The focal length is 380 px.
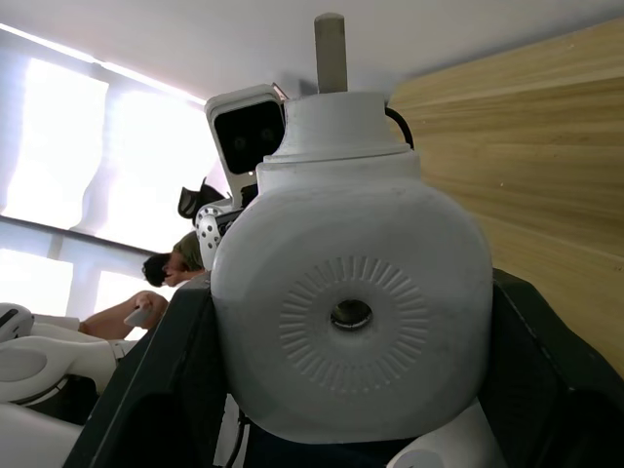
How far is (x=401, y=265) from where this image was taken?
7.3 centimetres

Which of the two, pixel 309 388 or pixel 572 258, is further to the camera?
pixel 572 258

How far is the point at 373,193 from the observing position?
0.237 ft

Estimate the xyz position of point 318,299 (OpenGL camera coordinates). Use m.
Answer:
(0.001, -0.013, -0.075)

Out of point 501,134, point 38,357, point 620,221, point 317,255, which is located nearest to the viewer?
point 317,255

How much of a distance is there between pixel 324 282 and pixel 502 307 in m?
0.036

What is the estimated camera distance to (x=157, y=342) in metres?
0.065

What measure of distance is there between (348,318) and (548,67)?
407 millimetres

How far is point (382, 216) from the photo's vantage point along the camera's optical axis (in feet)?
0.235

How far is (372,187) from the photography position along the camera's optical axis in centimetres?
7.3

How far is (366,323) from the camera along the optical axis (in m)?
0.080

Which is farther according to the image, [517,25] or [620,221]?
[517,25]

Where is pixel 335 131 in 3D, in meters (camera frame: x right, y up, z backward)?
(0.005, 0.021, -0.077)

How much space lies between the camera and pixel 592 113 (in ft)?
1.016

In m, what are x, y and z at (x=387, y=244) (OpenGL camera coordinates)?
(0.014, -0.002, -0.072)

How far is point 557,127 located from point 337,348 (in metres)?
0.359

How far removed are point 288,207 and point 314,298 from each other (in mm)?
19

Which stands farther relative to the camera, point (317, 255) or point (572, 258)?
point (572, 258)

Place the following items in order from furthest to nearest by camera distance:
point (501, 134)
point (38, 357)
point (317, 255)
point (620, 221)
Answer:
1. point (501, 134)
2. point (38, 357)
3. point (620, 221)
4. point (317, 255)

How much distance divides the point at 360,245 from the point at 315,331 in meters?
0.020

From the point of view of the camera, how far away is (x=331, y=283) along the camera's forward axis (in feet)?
0.243

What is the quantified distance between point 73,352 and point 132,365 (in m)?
0.339

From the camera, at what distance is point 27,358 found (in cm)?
32.4
